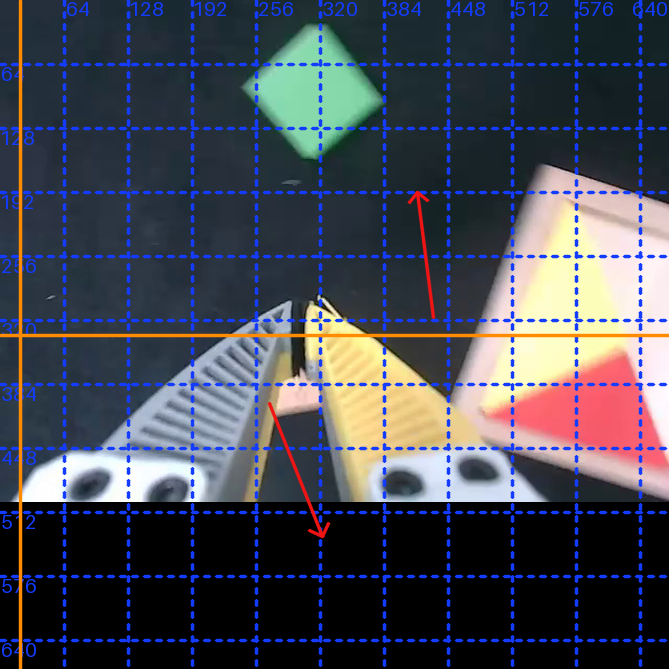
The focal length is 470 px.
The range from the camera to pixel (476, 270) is 19.6 cm.
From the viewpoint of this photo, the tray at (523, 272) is 19.5 cm away.
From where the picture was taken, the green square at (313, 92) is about 17.4 cm away.
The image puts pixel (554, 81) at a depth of 18.1 cm.
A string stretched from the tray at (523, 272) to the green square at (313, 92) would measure 11.1 cm.
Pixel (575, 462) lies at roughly 21.9 cm from the camera.
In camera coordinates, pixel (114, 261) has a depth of 19.3 cm.
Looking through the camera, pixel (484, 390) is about 20.8 cm away.
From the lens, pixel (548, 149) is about 18.6 cm away.
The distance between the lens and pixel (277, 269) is 19.5 cm.
